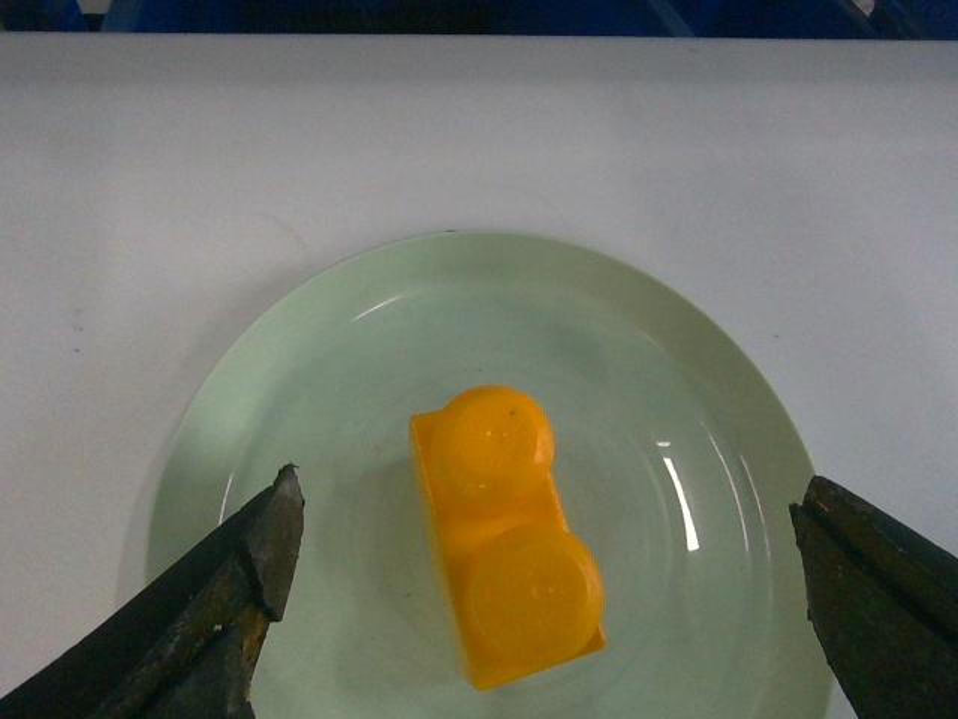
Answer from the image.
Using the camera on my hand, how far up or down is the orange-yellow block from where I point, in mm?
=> down by 22 mm
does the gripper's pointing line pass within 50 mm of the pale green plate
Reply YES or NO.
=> NO
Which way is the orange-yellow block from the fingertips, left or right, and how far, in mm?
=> left by 5 mm
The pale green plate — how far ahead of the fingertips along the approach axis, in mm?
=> ~81 mm
